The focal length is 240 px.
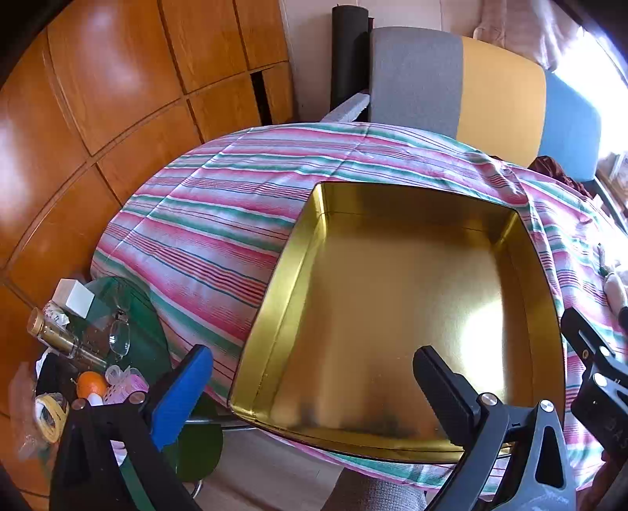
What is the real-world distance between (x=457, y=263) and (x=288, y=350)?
21.4 centimetres

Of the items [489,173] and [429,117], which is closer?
[489,173]

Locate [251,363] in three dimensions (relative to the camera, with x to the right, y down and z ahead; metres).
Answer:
(-0.047, 0.069, 0.176)

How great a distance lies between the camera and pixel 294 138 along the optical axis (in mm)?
495

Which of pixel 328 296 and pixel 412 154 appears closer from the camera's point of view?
pixel 328 296

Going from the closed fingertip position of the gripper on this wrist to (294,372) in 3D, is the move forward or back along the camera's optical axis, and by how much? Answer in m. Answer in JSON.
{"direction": "forward", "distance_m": 0.075}

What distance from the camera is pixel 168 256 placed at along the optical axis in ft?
1.044

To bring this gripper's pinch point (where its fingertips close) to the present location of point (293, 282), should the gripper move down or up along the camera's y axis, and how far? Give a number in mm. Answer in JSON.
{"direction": "up", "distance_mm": 27}

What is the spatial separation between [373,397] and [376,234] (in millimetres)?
191

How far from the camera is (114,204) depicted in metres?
0.489

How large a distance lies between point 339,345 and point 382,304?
61 mm

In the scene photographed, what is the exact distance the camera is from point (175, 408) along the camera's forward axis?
70mm

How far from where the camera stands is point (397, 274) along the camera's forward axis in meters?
0.252

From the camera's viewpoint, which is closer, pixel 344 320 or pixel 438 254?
pixel 344 320

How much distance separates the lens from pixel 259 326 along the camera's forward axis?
185mm

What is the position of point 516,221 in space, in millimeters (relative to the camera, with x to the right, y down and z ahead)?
(262, -69, 220)

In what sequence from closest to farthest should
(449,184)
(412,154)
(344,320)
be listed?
(344,320)
(449,184)
(412,154)

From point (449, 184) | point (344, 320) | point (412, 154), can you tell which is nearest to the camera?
point (344, 320)

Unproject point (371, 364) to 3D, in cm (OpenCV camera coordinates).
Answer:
(5.4, 8.0, 20.1)

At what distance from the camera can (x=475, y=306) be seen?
0.215 meters

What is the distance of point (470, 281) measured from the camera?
0.764 ft

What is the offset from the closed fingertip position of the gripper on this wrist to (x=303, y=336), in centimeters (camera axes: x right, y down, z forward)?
(-0.7, 2.4, 9.5)

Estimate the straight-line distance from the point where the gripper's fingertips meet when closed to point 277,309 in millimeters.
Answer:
95

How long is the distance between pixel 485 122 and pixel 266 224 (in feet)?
3.100

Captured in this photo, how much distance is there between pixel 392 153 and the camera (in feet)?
1.329

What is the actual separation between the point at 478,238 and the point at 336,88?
39.56 inches

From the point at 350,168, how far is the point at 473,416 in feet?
1.335
